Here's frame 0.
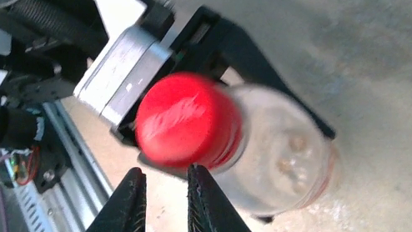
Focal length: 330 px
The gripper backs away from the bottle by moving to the left.
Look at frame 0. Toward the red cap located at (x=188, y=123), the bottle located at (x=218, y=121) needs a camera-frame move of 0.9 centimeters left, 0.1 centimeters down and 0.1 centimeters forward.
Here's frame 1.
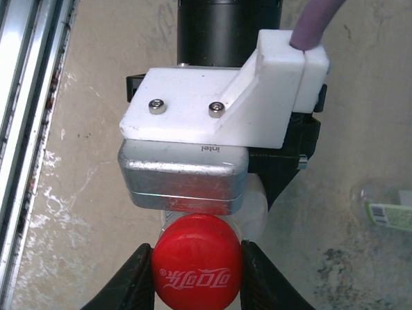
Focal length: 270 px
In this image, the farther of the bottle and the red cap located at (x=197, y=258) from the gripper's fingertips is the bottle.
